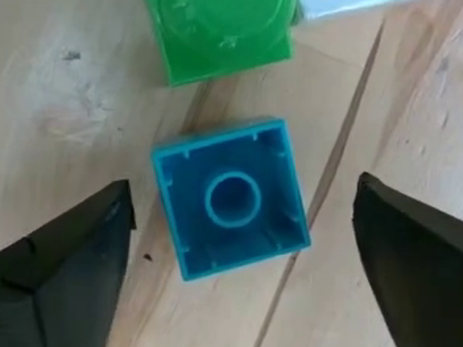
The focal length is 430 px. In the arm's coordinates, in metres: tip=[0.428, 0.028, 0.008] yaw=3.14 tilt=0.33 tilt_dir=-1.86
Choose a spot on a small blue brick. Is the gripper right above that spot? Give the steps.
Small blue brick: at (224, 170)
Where the gripper would land: (250, 201)
Gap right in the image ~ -0.006 m
Gap up in the image ~ 0.008 m
Image right, in the arm's axes = (cos(yaw), sin(yaw)) = (cos(3.14), sin(3.14)) = (-1.000, 0.002)
Image up, in the arm's axes = (-sin(yaw), cos(yaw)) = (-0.002, -1.000)
Move = gap right * image right + gap up * image up = -0.006 * (-1.000, 0.002) + 0.008 * (-0.002, -1.000) = (0.006, -0.008) m
Goal = tip + move = (0.428, 0.028) + (0.006, -0.008) = (0.434, 0.020) m
Distance to move = sqrt(0.006**2 + (-0.008)**2) = 0.010 m
Lined up (within 0.02 m)? 0.010 < 0.02, so yes
